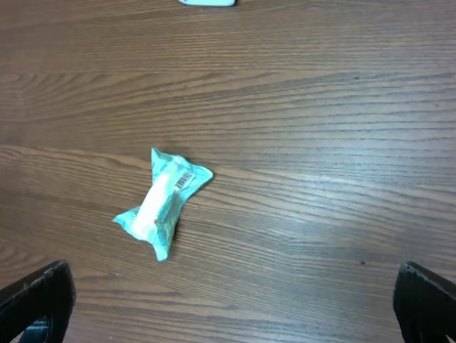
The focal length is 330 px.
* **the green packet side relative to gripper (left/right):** left
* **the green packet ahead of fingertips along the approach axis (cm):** 24.6
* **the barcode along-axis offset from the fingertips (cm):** 27.9
